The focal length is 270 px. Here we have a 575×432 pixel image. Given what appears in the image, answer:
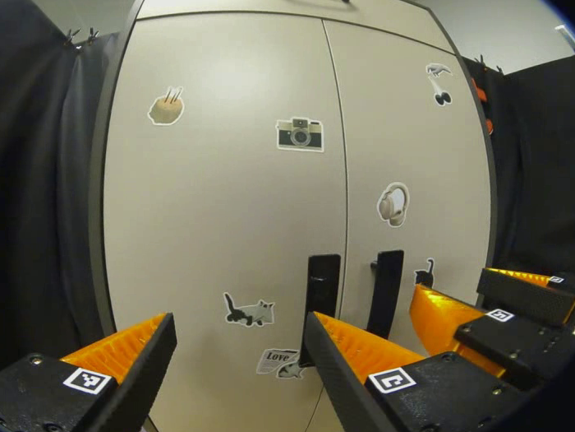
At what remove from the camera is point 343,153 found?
267 millimetres

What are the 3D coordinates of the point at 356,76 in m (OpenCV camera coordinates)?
(0.090, -0.183, 0.263)

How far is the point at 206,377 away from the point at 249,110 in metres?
0.353

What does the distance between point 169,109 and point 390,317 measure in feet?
1.105

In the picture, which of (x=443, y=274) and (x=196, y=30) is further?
(x=443, y=274)

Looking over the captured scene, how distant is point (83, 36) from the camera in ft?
1.796

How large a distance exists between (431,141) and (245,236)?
25.8 centimetres

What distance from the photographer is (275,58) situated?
0.818ft

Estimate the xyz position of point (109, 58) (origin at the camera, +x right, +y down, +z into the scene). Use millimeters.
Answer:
(-591, -624, 598)

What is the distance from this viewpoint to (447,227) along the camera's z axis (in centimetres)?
29.1

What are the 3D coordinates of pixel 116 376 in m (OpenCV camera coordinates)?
(-0.061, 0.072, 0.067)

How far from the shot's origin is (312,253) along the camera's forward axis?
26.5 centimetres

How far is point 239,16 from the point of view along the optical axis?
0.239 meters

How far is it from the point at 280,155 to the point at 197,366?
0.944 ft

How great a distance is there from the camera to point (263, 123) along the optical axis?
0.250 meters

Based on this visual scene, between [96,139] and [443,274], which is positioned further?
[443,274]

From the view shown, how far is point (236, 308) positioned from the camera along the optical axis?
25.5cm

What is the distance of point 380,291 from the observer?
240mm

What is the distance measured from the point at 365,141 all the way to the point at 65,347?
956 millimetres

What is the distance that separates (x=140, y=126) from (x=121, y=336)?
8.91 inches
